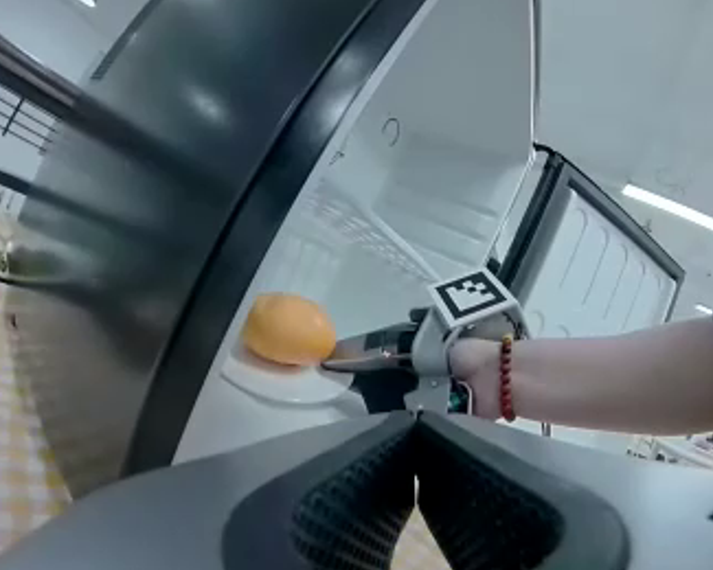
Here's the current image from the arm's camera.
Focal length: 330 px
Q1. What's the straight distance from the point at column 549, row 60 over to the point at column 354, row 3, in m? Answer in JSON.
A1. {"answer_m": 3.57}

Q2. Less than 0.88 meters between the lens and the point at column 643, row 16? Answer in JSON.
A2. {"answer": false}

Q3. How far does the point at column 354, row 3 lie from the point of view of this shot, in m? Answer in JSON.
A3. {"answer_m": 0.10}

